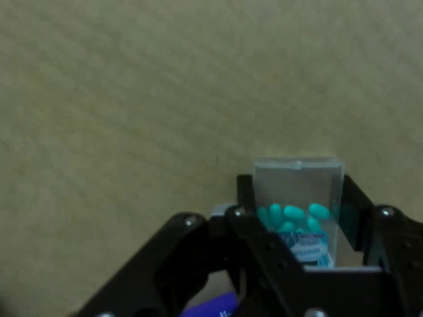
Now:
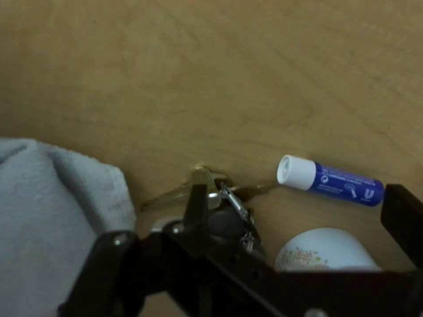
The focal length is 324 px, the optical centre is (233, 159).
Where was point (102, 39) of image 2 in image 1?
out of view
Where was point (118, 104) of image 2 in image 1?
[2, 237]
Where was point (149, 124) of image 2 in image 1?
[32, 259]
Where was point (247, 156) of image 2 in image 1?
hidden
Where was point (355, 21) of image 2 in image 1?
hidden
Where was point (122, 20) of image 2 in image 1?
[14, 168]
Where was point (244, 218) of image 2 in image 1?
out of view
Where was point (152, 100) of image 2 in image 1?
[37, 239]
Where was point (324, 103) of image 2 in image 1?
hidden
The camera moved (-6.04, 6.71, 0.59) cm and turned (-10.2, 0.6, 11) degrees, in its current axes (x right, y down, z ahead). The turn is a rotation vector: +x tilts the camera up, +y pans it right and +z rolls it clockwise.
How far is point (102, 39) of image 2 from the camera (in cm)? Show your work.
Same point in image 1: out of view, so can't triangulate
Estimated depth: about 16.6 cm
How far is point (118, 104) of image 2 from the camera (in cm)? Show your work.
Same point in image 1: (2, 237)
Lens distortion: small
Without the rotation = (2, 237) rotated by (10.2, -0.6, -11) degrees = (19, 220)
Disparity in y = 220 - 104 = 116 px
Pixels from centre = 220 - 159 = 61 px
Depth = (focal length * move down - pixels from centre * move ahead) / disparity = (324 * 6.71 - 61 * 0.59) / 116 = (2174.04 - 35.99) / 116 = 2138.05 / 116 = 18.4 cm
